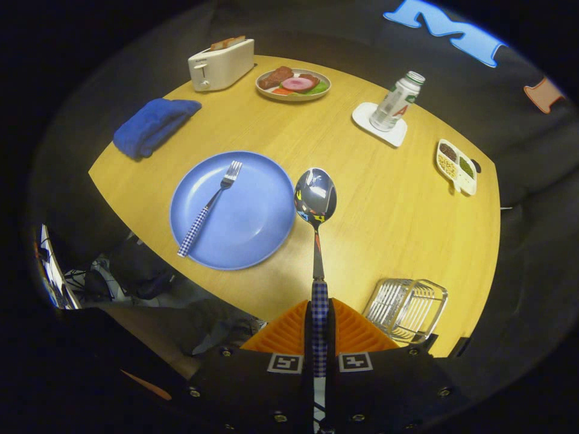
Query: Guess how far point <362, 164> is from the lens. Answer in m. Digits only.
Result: 0.353
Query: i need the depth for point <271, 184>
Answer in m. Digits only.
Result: 0.317
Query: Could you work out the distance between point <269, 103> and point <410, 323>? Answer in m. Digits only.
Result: 0.608
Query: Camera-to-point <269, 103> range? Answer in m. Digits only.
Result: 0.399
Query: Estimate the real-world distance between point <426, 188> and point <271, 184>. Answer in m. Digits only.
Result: 0.321
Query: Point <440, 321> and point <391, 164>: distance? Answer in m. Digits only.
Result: 0.394
